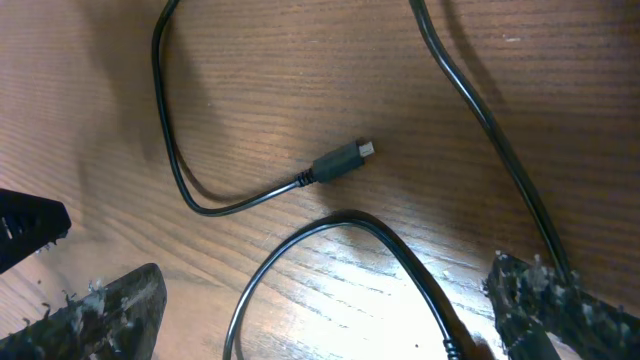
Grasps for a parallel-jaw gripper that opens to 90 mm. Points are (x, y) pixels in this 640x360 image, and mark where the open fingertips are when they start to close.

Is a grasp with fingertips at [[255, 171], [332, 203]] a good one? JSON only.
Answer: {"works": false, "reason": "slips"}

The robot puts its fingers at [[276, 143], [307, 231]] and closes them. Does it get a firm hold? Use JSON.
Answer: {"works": true}

